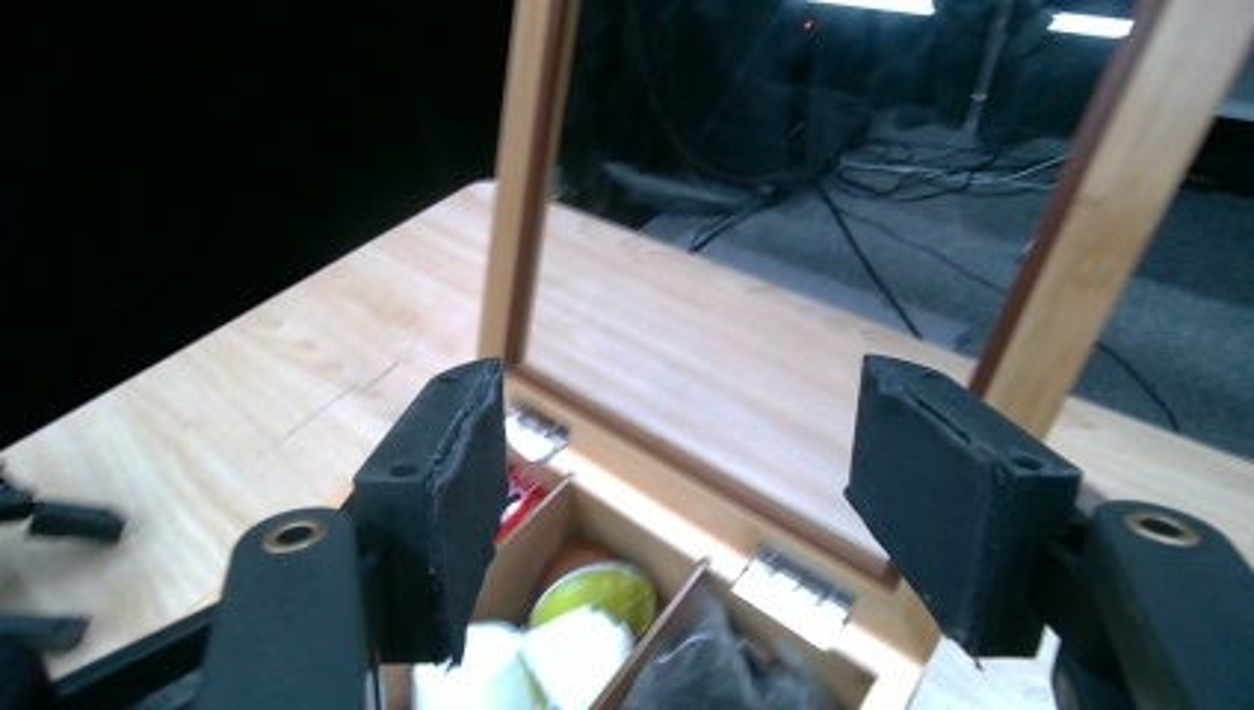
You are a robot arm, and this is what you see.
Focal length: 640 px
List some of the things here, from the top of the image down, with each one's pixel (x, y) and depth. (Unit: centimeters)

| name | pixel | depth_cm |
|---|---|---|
| wooden box | [708, 412] | 27.3 |
| red packet | [524, 492] | 29.7 |
| green round object | [625, 593] | 26.6 |

